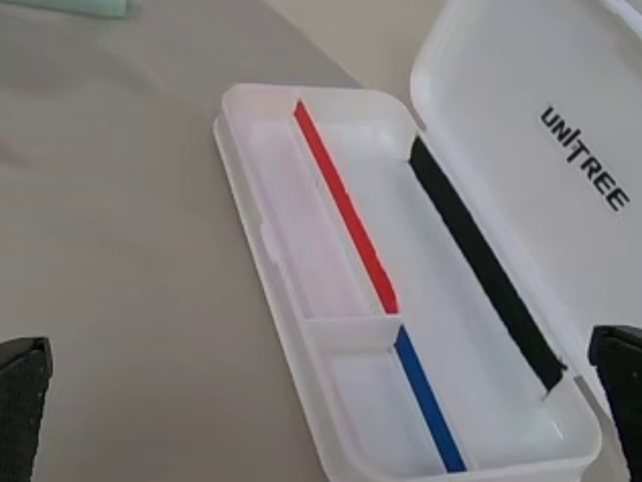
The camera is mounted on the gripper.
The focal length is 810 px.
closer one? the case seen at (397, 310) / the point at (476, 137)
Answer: the case seen at (397, 310)
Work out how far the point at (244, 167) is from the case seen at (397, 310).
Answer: 7.5 centimetres
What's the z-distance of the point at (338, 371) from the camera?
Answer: 24.3 centimetres
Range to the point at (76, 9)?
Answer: 36.1 centimetres
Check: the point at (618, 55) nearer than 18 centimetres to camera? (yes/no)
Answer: no
